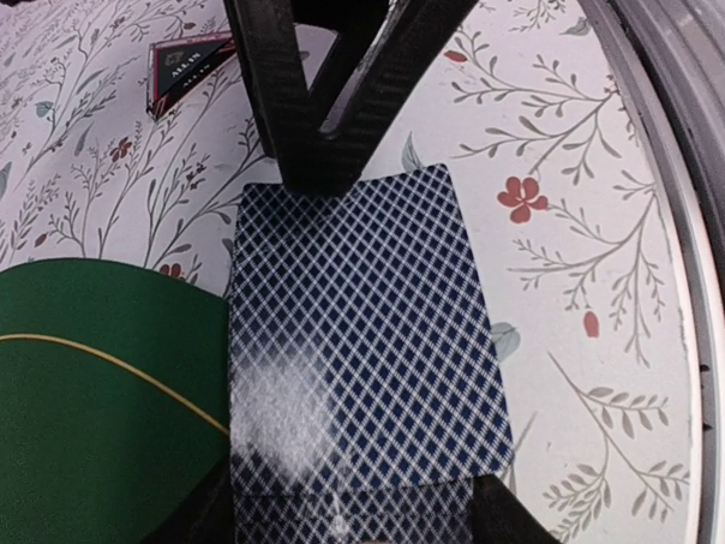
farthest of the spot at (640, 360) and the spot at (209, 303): spot at (209, 303)
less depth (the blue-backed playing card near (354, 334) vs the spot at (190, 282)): blue-backed playing card near (354, 334)
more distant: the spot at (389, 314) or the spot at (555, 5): spot at (555, 5)
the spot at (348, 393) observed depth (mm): 90
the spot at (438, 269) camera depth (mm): 104
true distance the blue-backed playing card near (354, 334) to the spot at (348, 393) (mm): 14
